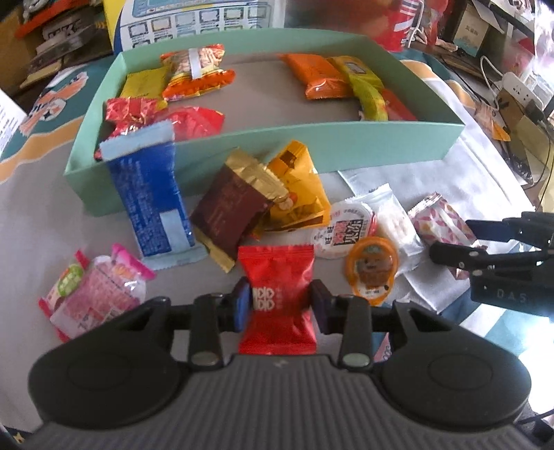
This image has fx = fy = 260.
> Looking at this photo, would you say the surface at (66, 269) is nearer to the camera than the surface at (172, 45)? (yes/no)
Yes
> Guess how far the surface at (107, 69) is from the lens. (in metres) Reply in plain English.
0.329 meters.
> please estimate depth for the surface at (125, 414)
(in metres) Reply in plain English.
About 0.035 meters from the camera.
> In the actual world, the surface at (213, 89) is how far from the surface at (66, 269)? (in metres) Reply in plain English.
0.241 meters
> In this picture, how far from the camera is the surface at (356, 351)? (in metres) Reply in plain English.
0.063 meters from the camera.
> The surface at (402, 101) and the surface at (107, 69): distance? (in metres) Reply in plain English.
I get 0.496 meters.
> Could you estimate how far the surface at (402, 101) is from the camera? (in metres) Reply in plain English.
Close to 0.301 meters.
